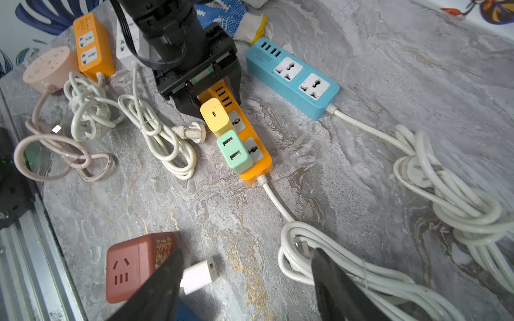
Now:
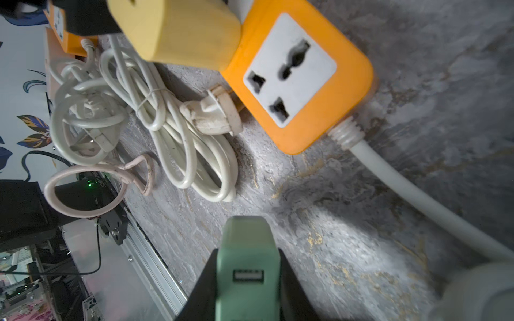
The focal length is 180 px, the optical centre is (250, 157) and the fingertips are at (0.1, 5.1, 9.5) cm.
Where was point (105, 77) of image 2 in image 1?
[119, 103]
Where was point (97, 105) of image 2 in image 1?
[103, 112]
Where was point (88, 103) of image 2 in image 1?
[98, 109]
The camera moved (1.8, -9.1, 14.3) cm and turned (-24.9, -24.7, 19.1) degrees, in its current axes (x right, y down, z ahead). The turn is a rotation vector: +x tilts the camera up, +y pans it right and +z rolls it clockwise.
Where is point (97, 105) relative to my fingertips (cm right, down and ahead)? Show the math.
Match in image 1: (103, 112)
Lens distortion: small
With the camera's turn undone = (103, 112) rotated by (24.9, 24.7, -19.1) degrees = (174, 76)
Shift in x = 174 - 97 = 77 px
Pixels from centre = 174 - 250 = -76 px
Depth = (focal length · move right - pixels from centre · move ahead) / shift = (180 · 1.8 - (-76) · 14.3) / 77 = (324 - (-1086.8)) / 77 = 1410.8 / 77 = 18.3 cm
Right of the camera ≈ -15.5 cm
Down from the camera ≈ -5.0 cm
From the fingertips = (right, down, depth) - fingertips = (-15.5, -5.0, 18.3) - (0.1, 5.1, 9.5) = (-15.6, -10.1, 8.8) cm
If I closed now, would that point be between the fingertips? no
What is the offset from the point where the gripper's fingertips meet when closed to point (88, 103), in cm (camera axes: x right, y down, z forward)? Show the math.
Match in image 1: (98, 109)
Lens distortion: small
With the camera's turn undone = (98, 109) rotated by (24.9, 24.7, -19.1) degrees = (170, 75)
Shift in x = 170 - 88 = 82 px
Pixels from centre = 170 - 250 = -80 px
Depth = (focal length · move right - pixels from centre · move ahead) / shift = (180 · 1.8 - (-80) · 14.3) / 82 = (324 - (-1144)) / 82 = 1468 / 82 = 17.9 cm
Right of the camera ≈ -16.1 cm
Down from the camera ≈ -5.0 cm
From the fingertips = (right, down, depth) - fingertips = (-16.1, -5.0, 17.9) - (0.1, 5.1, 9.5) = (-16.2, -10.1, 8.4) cm
If I closed now, would that point be between the fingertips? no
